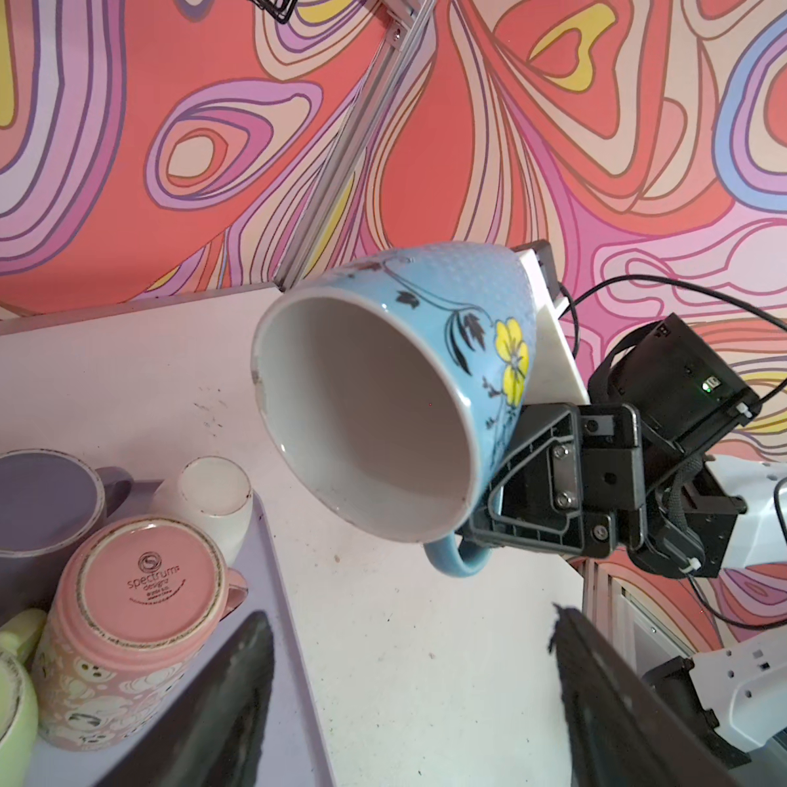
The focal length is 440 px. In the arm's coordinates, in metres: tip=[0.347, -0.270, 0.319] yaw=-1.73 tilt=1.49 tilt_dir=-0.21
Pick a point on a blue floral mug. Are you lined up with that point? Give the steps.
Blue floral mug: at (455, 292)
Going straight down, the gripper lands: below the picture
Gap right in the picture ≈ -0.015 m
Gap up in the picture ≈ 0.062 m
Picture right, in the arm's axes = (cos(yaw), sin(yaw)) = (cos(-1.73), sin(-1.73)) = (-0.159, -0.987)
Picture up, in the arm's axes = (-sin(yaw), cos(yaw)) = (0.987, -0.159)
Move = gap right × picture right + gap up × picture up = -0.015 × (-0.159, -0.987) + 0.062 × (0.987, -0.159) = (0.064, 0.005) m
New position = tip + move = (0.347, -0.270) + (0.064, 0.005) = (0.411, -0.265) m
Length of the move = √(0.064² + 0.005²) = 0.064 m
Lined up (within 0.02 m)? 0.064 ≥ 0.02, so no
